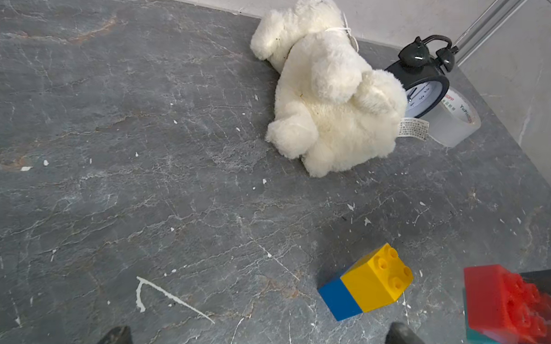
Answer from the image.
Please report the distance between the lens and the surface at (510, 331). That's 16.8 cm.
The surface at (491, 17) is how far from the camera? Approximately 73.1 cm.
Let me know the depth of the surface at (146, 97). It's about 33.1 cm away.
Which is nearer to us in this shot, the surface at (282, 73) or the surface at (288, 139)? the surface at (288, 139)
Between the surface at (547, 13) and the surface at (517, 306), which is nearer the lens? The surface at (517, 306) is closer to the camera.
